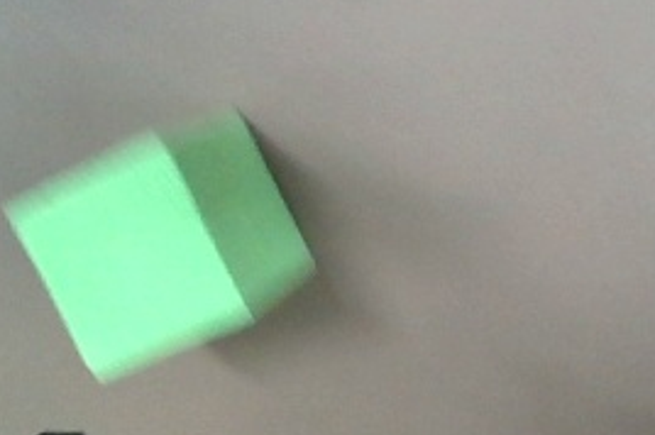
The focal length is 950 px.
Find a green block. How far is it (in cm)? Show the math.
Pixel: (162, 243)
Edges: (54, 299), (275, 189)
Size in the image = sqrt((275 - 54)^2 + (299 - 189)^2) = 247 px
True size: about 8.0 cm
Depth = focal length * true size / size in the image = 950 * 8.0 / 247 = 30.8 cm
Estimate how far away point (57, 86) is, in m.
0.350
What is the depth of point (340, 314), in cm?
34.4
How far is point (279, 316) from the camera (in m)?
0.349
